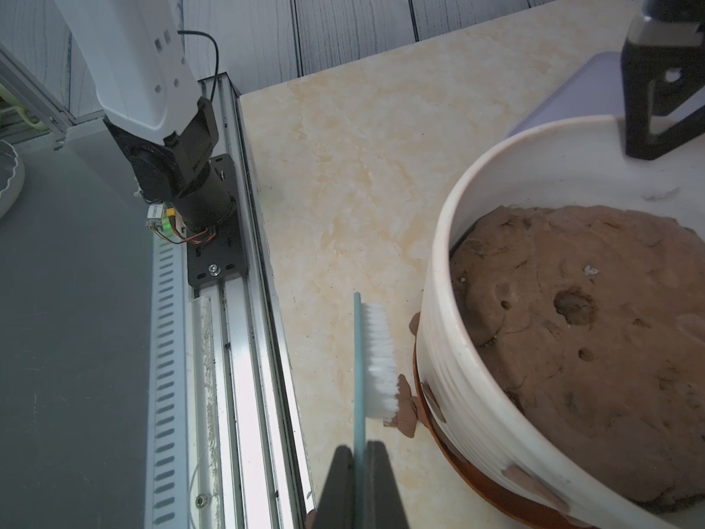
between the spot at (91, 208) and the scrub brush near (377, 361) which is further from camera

spot at (91, 208)

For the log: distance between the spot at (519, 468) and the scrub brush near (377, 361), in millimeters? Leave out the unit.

77

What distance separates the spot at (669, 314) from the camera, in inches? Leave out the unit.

6.6

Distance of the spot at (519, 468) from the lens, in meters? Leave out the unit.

0.120

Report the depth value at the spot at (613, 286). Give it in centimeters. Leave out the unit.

18.0

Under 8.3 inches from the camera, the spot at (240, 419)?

no

